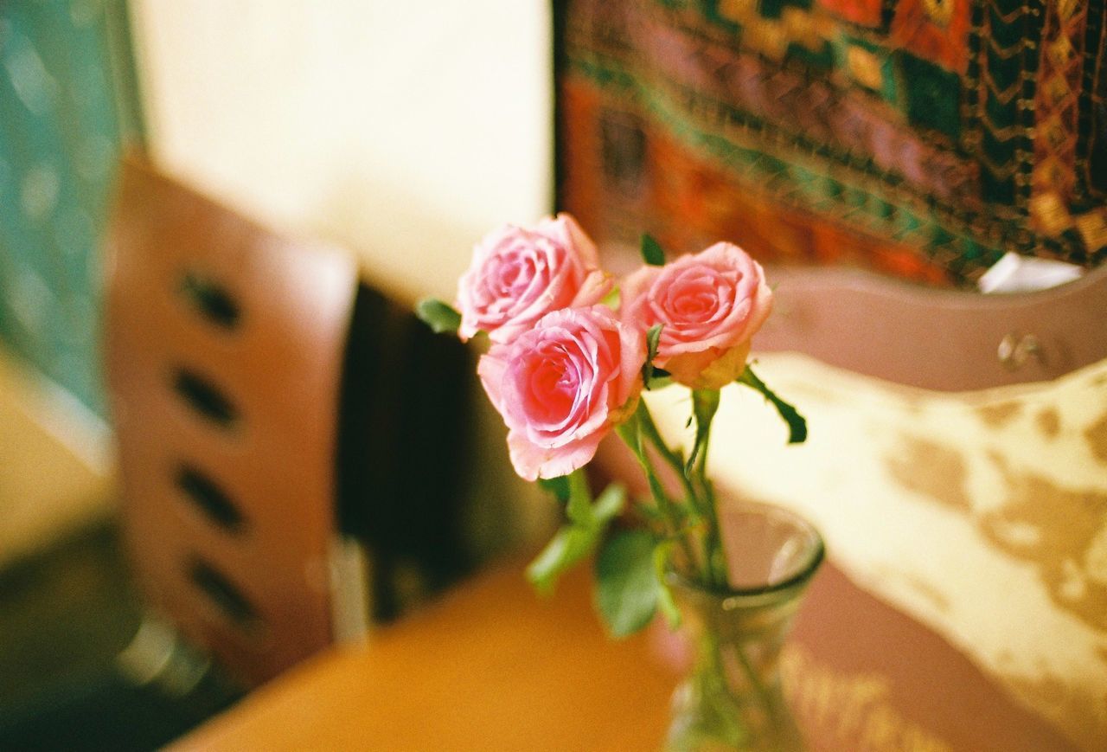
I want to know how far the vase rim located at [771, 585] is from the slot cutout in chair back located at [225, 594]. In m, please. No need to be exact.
0.59
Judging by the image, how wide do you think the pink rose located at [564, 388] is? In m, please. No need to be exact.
0.06
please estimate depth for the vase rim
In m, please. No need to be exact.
0.50
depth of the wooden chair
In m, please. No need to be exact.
0.95
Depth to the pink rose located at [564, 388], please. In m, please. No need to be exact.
0.44
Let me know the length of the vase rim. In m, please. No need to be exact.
0.06
